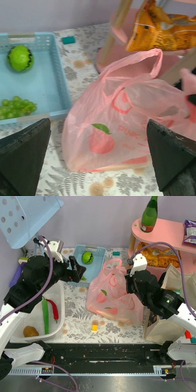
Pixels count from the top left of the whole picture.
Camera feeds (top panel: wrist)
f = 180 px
Comparing the round green fruit at x=20, y=58 with the teal block at x=68, y=39, the nearer to the camera is the round green fruit.
The real width of the round green fruit at x=20, y=58 is roughly 7.6 cm.
The blue basket at x=32, y=86 is at a depth of 57.0 cm.
